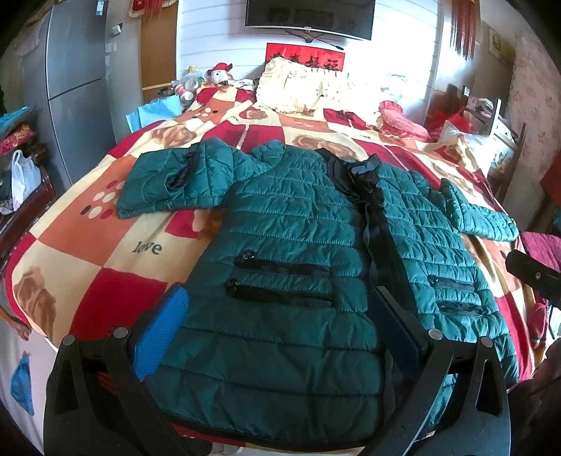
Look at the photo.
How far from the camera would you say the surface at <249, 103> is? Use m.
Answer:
0.925m
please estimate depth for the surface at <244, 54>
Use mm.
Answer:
1026mm
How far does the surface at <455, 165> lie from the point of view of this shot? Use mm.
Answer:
675mm
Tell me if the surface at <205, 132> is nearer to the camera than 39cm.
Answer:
No
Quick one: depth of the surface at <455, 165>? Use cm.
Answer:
67.5cm
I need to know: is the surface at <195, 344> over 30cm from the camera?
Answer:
No
